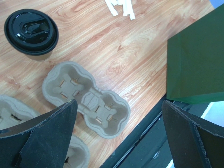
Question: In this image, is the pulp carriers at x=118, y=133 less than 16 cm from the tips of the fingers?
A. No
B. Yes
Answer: A

